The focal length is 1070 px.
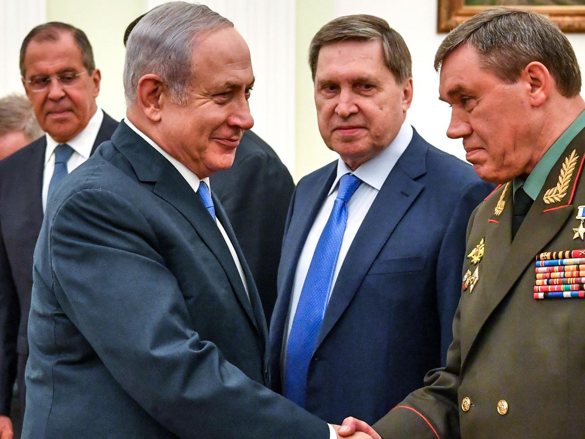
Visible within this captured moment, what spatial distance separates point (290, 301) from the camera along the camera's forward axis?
2.43m

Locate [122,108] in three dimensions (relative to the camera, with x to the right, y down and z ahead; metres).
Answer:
(-0.88, -0.58, 5.53)

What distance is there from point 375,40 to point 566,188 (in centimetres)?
75

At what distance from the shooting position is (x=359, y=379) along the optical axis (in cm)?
224

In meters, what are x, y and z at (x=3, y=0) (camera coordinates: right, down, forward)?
(-1.46, -1.11, 5.34)

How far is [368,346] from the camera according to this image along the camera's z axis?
7.34ft

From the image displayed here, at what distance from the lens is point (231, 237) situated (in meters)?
2.13

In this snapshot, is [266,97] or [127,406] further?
[266,97]

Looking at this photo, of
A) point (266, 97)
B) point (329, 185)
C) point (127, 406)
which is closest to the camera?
point (127, 406)

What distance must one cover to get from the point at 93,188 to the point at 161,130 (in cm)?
19

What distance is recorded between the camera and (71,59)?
306 cm

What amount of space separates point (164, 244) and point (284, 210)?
1119mm

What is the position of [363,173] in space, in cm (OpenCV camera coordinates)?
(16, -10, 242)

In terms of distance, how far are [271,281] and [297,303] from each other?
18.5 inches

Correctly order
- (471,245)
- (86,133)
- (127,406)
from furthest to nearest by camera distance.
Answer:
(86,133)
(471,245)
(127,406)

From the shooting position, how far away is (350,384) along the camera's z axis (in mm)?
2243

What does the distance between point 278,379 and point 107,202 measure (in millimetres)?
767

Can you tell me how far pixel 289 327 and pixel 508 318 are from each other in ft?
2.07

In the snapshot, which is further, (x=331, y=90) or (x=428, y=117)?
(x=428, y=117)

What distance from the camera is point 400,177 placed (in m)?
2.36

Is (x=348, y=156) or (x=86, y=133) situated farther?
(x=86, y=133)

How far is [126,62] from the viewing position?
77.7 inches

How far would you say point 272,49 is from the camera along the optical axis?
5.53 metres
